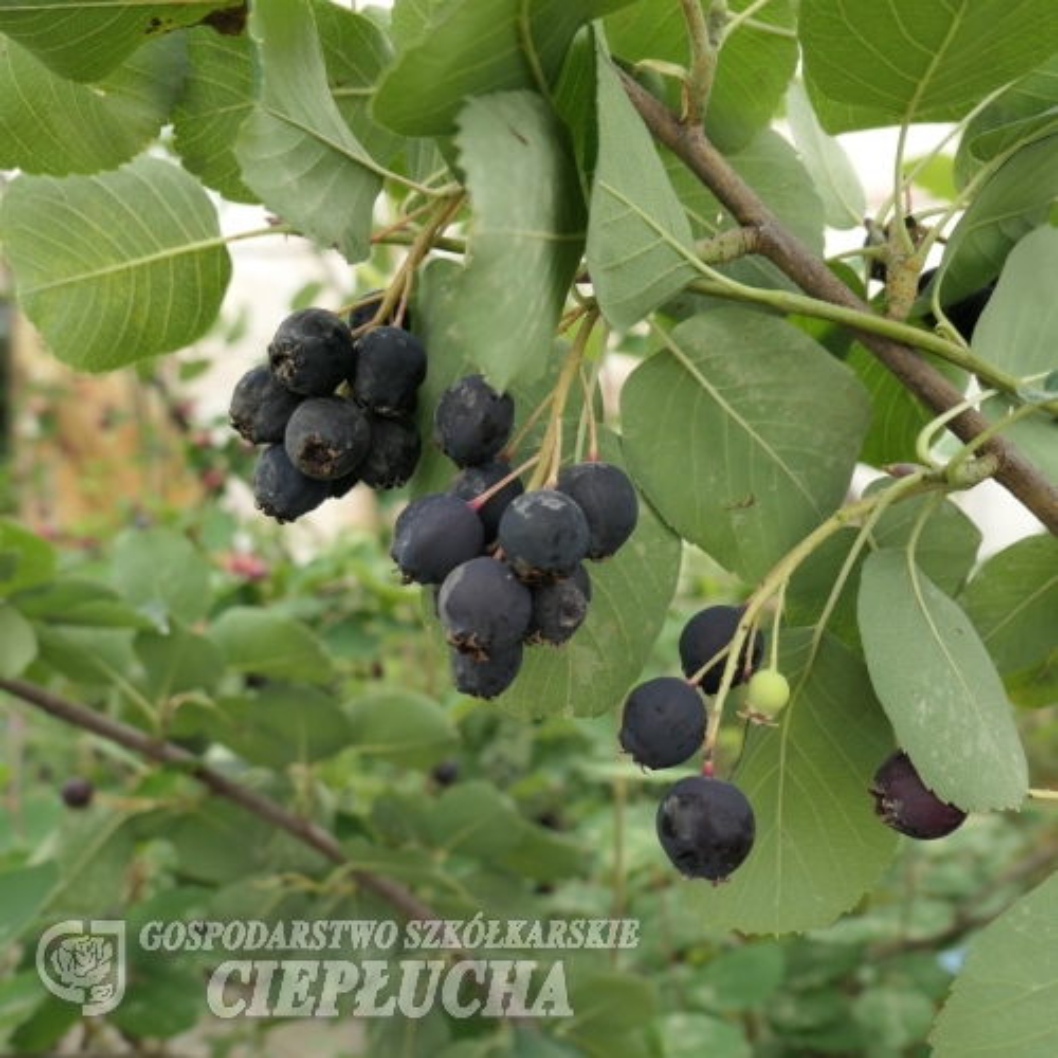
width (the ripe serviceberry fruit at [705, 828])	0.013 m
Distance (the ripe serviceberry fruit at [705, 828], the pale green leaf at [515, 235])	0.086 m
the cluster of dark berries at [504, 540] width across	0.031 m
